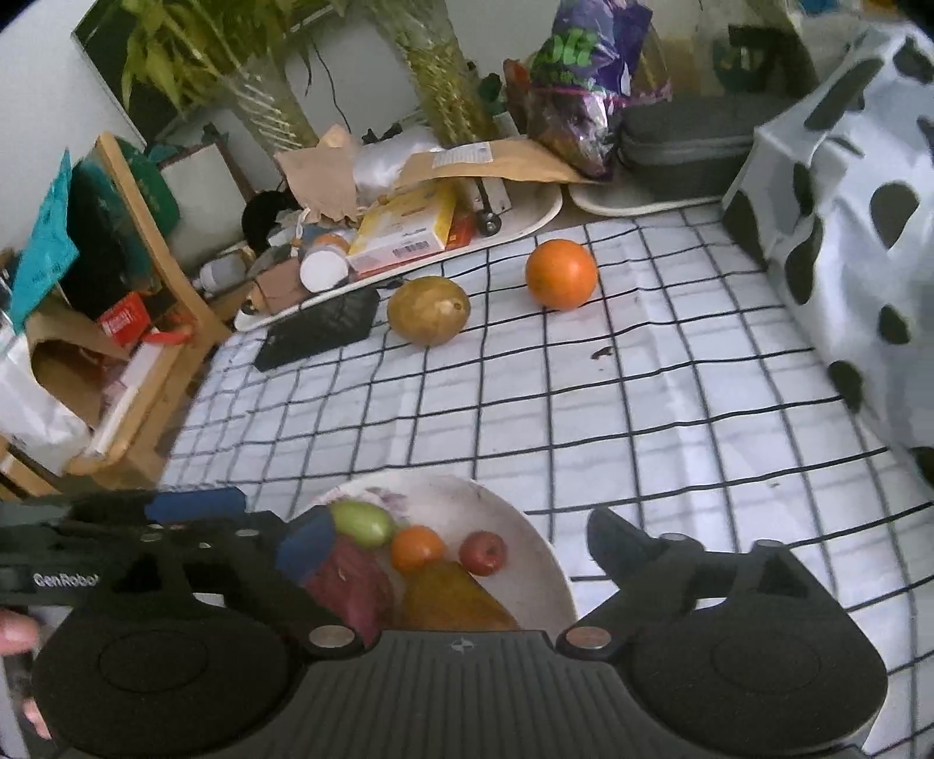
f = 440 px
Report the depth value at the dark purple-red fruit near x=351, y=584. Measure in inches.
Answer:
7.0 inches.
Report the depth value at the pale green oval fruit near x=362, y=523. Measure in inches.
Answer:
8.9 inches.
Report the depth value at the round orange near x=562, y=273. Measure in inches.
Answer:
11.1 inches.
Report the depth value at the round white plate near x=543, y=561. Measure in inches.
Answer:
7.1 inches.
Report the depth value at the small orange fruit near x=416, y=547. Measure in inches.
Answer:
8.3 inches.
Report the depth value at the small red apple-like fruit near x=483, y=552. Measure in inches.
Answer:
7.7 inches.
